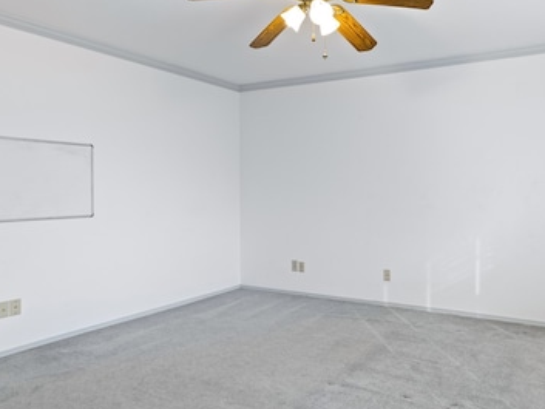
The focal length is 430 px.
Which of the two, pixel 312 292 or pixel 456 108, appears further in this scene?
pixel 312 292

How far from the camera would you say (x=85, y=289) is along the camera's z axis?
4008 millimetres

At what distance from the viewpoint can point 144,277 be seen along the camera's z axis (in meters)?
4.44

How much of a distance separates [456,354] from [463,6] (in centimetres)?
244

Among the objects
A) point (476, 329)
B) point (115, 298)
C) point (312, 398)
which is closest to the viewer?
point (312, 398)

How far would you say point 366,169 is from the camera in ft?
14.4

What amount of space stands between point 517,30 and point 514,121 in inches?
32.3

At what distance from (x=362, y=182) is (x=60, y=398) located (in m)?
3.00

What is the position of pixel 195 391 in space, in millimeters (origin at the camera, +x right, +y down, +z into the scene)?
(-424, 1104, 2747)

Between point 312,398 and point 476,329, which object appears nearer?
point 312,398

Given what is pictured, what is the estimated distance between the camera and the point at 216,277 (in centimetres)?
513

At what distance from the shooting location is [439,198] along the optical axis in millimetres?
3956

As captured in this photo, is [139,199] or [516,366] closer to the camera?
[516,366]

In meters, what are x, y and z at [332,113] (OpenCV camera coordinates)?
(0.68, -0.99, 4.61)

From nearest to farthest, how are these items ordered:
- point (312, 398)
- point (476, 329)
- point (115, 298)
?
1. point (312, 398)
2. point (476, 329)
3. point (115, 298)

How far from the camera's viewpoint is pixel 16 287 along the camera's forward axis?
3596 mm

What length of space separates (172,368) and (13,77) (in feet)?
7.80

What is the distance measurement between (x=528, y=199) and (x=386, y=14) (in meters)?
2.02

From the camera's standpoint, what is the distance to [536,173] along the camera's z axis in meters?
3.42

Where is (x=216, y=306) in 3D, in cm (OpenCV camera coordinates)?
(-51, 103, 465)

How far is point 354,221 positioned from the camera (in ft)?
14.8

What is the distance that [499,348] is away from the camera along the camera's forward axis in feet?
9.94

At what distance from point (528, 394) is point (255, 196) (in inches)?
141
